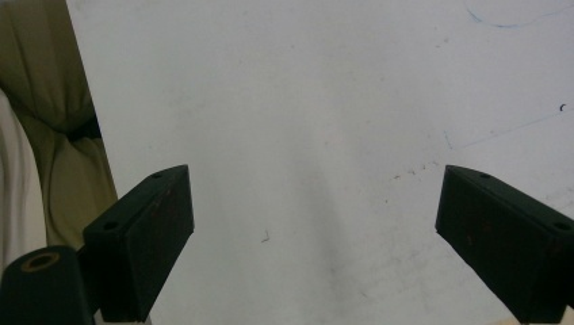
Query: How far from the camera would you say point (478,71) is?
Result: Around 22.1 centimetres.
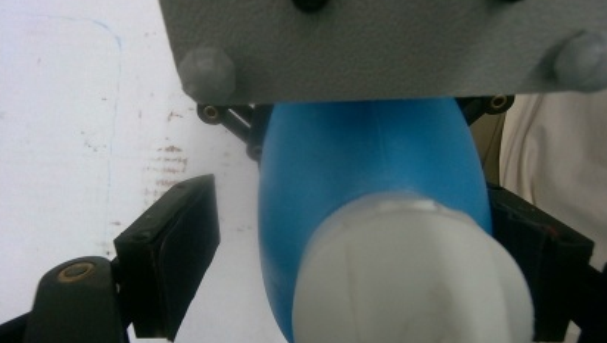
Query: How far from the camera would you say point (346,128) is?
Result: Around 7.4 centimetres.
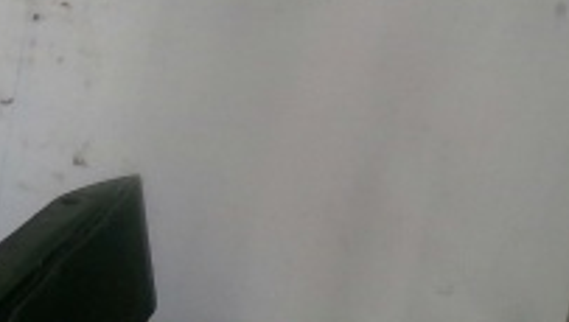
Query: How far from the camera would you say point (382,225) is?
Result: Around 30.2 centimetres.
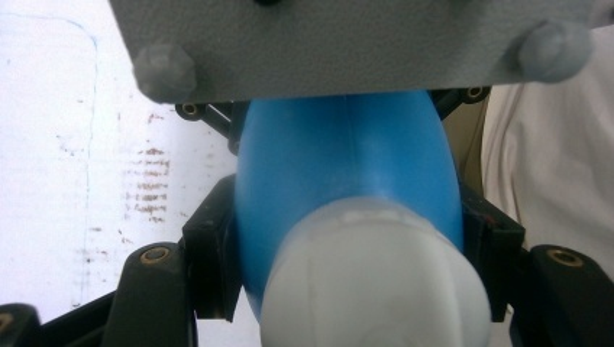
Query: How far from the camera would you say point (504,93) is?
Result: Around 41.6 centimetres.
